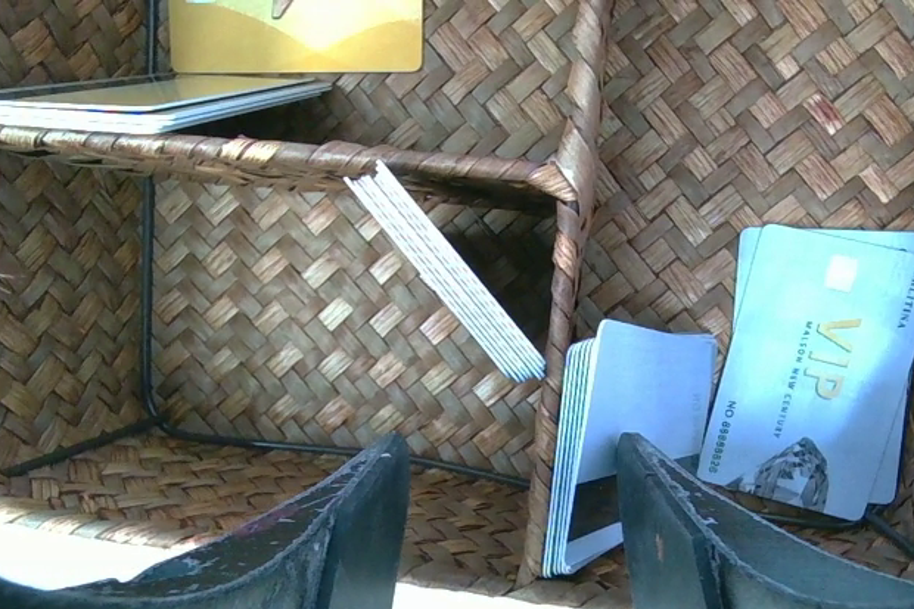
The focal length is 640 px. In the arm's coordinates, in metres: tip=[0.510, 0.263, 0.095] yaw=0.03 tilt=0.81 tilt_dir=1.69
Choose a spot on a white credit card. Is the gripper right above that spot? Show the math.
White credit card: at (835, 291)
Where the gripper would land: (534, 406)
Gap right in the picture ≈ 0.093 m
Gap up in the picture ≈ 0.039 m
Picture right, in the arm's axes = (cos(yaw), sin(yaw)) = (cos(0.03), sin(0.03)) = (1.000, 0.030)
Picture up, in the arm's axes = (-sin(yaw), cos(yaw)) = (-0.030, 1.000)
Move = gap right · picture right + gap up · picture up = 0.093 · (1.000, 0.030) + 0.039 · (-0.030, 1.000) = (0.092, 0.042) m
Target = tip + move = (0.510, 0.263) + (0.092, 0.042) = (0.602, 0.305) m
Distance to move = √(0.092² + 0.042²) = 0.101 m
Lined up (within 0.02 m)? 0.101 ≥ 0.02, so no
